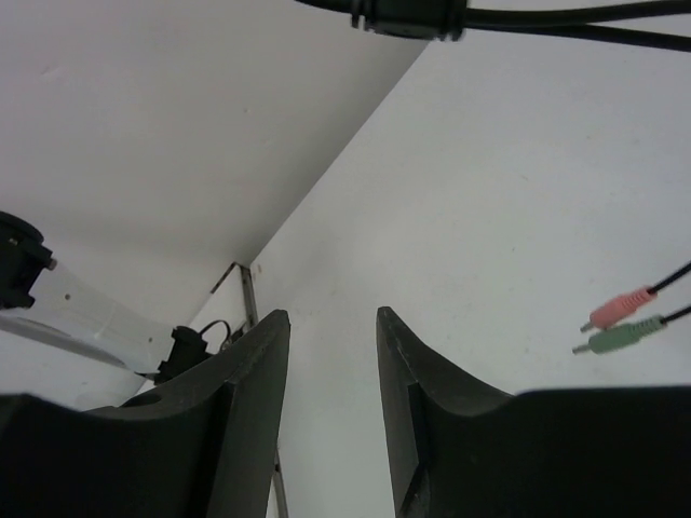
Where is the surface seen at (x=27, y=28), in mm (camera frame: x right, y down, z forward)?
(-468, -342, 618)

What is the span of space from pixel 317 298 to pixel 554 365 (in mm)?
357

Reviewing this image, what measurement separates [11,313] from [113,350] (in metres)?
0.118

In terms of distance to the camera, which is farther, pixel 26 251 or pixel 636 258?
pixel 26 251

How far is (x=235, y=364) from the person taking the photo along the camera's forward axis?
9.4 cm

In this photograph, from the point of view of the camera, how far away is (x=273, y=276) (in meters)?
0.757

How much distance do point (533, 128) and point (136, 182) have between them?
67.1 cm

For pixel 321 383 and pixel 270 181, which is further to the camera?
pixel 270 181

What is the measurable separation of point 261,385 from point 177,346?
1.807 feet

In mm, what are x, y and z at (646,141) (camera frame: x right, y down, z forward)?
(245, -99, 346)

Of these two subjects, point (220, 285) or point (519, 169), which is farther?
point (220, 285)

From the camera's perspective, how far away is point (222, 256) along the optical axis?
0.910 metres

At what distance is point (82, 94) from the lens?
0.681 m

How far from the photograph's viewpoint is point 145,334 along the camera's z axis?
0.555 meters

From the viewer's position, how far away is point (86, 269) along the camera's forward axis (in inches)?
32.67

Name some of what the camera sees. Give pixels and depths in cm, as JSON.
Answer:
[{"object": "green plug", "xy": [624, 335], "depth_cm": 28.7}, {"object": "pink plug", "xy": [624, 307], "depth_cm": 29.0}]

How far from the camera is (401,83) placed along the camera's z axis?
731 mm

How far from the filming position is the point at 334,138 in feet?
2.803
